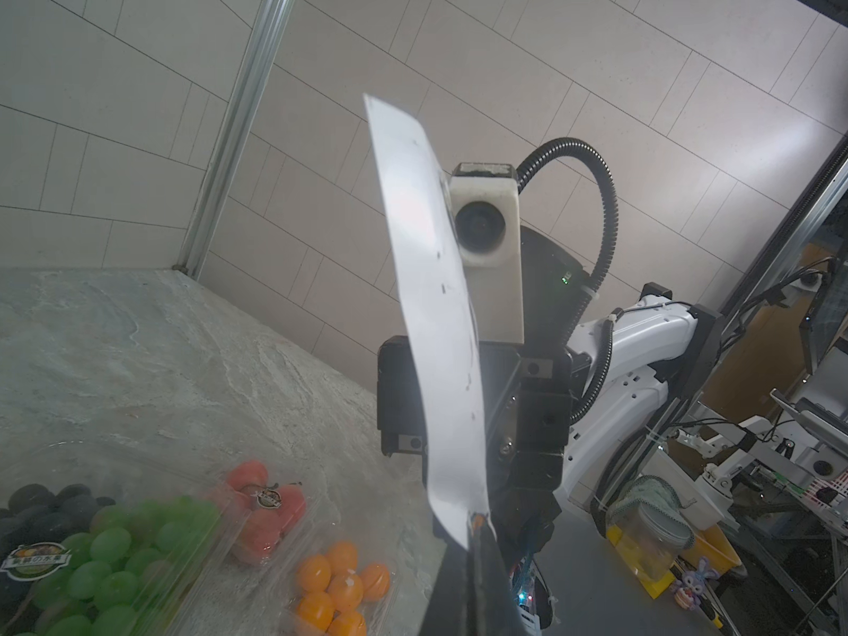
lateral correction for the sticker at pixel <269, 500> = left
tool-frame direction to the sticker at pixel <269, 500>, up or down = down
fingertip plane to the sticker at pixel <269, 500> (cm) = 17.7
